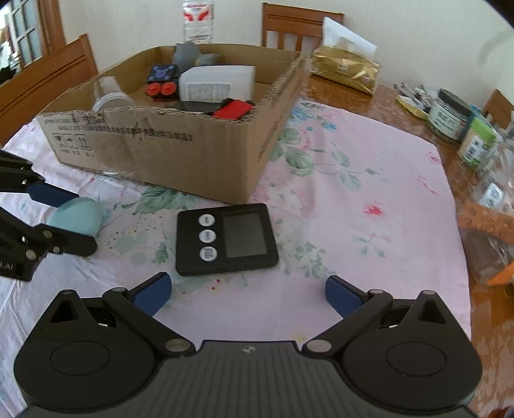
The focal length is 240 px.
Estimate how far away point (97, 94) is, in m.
0.217
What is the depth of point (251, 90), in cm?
23.7
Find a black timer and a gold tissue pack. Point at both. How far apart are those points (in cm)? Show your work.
Black timer: pixel (229, 238), depth: about 16.3 cm
Gold tissue pack: pixel (345, 67), depth: about 34.8 cm
Offset across the image: about 35.0 cm
Depth offset = 34.8 - 16.3 = 18.5 cm
Total distance = sqrt(offset across the image^2 + depth offset^2) = sqrt(35.0^2 + 18.5^2) = 39.6 cm
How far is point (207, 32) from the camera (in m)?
0.378
